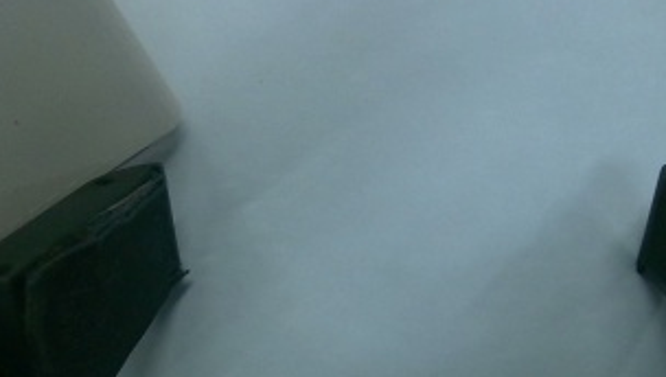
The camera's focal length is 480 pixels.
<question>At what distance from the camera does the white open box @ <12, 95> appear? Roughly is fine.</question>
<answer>3 inches.</answer>
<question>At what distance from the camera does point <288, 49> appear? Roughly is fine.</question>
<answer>5 inches.</answer>
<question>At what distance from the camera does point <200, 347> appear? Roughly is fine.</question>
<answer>4 inches.</answer>
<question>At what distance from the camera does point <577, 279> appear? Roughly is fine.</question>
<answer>4 inches.</answer>
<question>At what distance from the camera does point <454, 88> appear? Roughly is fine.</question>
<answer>4 inches.</answer>
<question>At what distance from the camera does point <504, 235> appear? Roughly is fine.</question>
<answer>4 inches.</answer>
